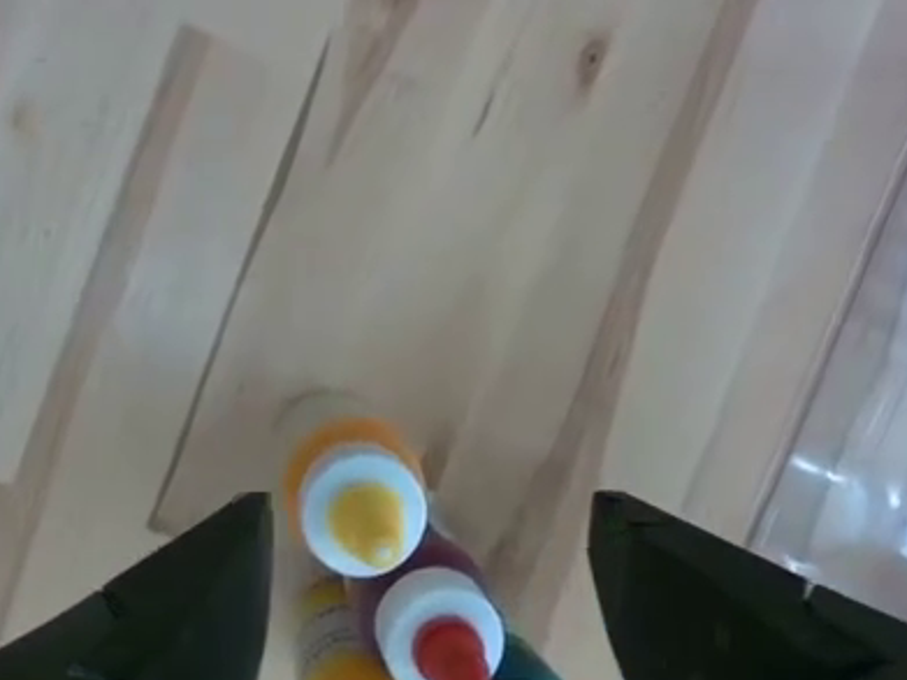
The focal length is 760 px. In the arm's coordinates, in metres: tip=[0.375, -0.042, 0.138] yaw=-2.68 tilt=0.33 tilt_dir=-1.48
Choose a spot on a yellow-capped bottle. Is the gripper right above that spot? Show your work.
Yellow-capped bottle: pixel (351, 469)
Going straight down, the gripper lands at: (398, 483)
Offset right in the picture ≈ -0.010 m
Offset up in the picture ≈ 0.003 m
Picture right, in the arm's axes = (cos(yaw), sin(yaw)) = (cos(-2.68), sin(-2.68)) = (-0.895, -0.445)
Picture up, in the arm's axes = (-sin(yaw), cos(yaw)) = (0.445, -0.895)
Move = offset right × picture right + offset up × picture up = -0.010 × (-0.895, -0.445) + 0.003 × (0.445, -0.895) = (0.010, 0.002) m
Target = tip + move = (0.375, -0.042) + (0.010, 0.002) = (0.385, -0.040) m
Distance to move = √(0.010² + 0.002²) = 0.010 m
Lined up (within 0.02 m)? 0.010 < 0.02, so yes
